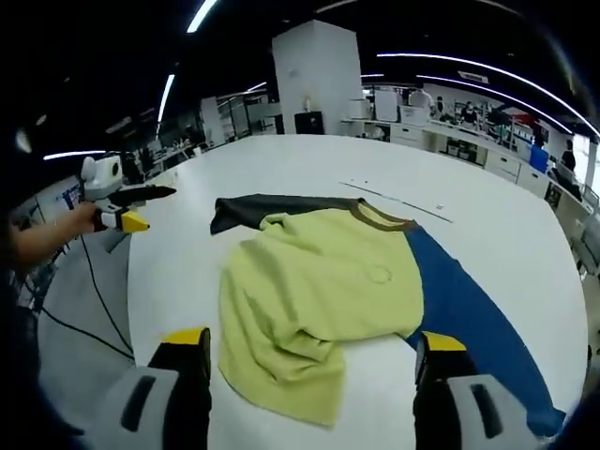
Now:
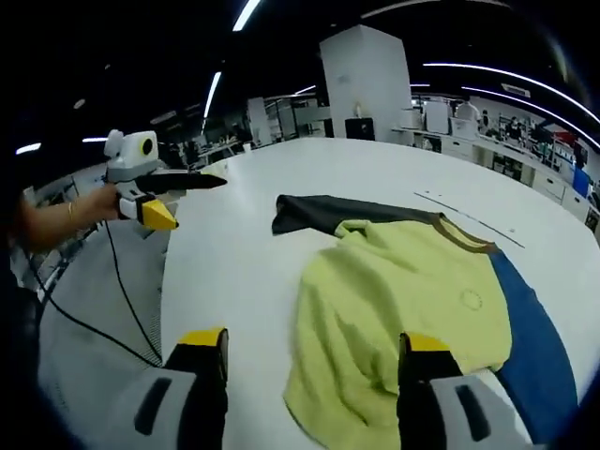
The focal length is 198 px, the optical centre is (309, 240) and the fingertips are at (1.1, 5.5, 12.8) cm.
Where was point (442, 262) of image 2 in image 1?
[353, 242]
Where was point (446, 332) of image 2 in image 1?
[348, 305]
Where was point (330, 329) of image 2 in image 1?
[241, 306]
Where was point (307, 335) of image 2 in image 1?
[227, 312]
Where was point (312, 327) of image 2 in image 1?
[230, 306]
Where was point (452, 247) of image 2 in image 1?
[365, 228]
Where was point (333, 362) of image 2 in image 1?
[245, 332]
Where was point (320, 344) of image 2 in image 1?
[236, 318]
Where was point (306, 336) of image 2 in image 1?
[225, 313]
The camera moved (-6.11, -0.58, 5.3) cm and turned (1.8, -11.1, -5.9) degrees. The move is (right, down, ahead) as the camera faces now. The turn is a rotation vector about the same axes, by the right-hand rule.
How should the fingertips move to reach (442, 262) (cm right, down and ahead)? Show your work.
Same point in image 1: (353, 242)
Lens distortion: too large to triangulate
Depth ≈ 22.9 cm
Right of the camera ≈ 18.4 cm
Down from the camera ≈ 2.9 cm
Offset = (right, down, depth) − fingertips = (18.4, 2.9, 22.9) − (1.1, 5.5, 12.8) = (17.3, -2.6, 10.1) cm
Would the fingertips close on that exact spot? no
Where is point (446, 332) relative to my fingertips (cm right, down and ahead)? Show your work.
Same point in image 1: (348, 305)
Lens distortion: too large to triangulate
Depth ≈ 15.0 cm
Right of the camera ≈ 13.9 cm
Down from the camera ≈ 9.3 cm
Offset = (right, down, depth) − fingertips = (13.9, 9.3, 15.0) − (1.1, 5.5, 12.8) = (12.8, 3.8, 2.2) cm
Would the fingertips close on that exact spot? no
